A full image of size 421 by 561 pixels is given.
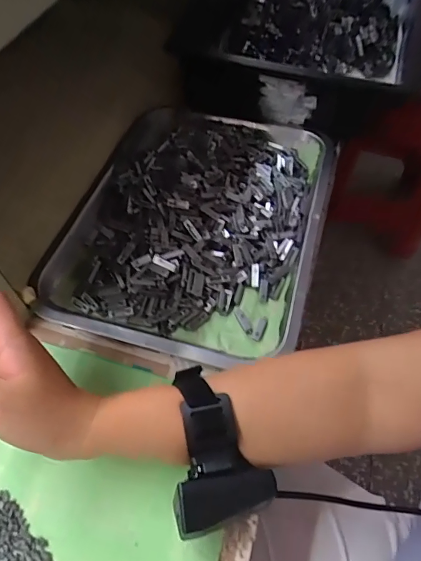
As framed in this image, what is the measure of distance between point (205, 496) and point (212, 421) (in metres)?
0.049

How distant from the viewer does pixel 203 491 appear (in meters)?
0.277

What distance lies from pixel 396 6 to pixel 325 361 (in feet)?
2.701

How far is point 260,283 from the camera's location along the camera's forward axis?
0.416 m

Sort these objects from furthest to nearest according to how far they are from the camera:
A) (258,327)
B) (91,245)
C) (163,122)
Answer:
(163,122)
(91,245)
(258,327)

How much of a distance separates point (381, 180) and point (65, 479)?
138.1 centimetres

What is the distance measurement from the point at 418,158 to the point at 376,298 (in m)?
0.502

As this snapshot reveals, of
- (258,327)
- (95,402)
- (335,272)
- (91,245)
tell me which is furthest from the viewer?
(335,272)

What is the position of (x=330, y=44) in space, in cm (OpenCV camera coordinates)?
(19.0, -37.5, 65.1)

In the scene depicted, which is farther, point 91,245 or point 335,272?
point 335,272

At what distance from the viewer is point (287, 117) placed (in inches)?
21.63

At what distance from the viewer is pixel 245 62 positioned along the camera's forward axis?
499mm

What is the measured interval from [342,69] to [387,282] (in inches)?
36.13

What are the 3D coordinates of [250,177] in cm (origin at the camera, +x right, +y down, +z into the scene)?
(4.6, -12.0, 48.0)

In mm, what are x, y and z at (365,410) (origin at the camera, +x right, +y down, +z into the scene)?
(110, 92, 290)

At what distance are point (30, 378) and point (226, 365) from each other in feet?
0.519

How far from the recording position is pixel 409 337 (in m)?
0.299

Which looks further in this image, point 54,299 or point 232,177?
point 232,177

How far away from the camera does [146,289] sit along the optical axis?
39.7 cm

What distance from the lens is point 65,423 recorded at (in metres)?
0.270

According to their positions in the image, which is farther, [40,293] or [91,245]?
[91,245]

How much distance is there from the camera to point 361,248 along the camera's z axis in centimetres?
136.3

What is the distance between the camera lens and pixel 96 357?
384mm
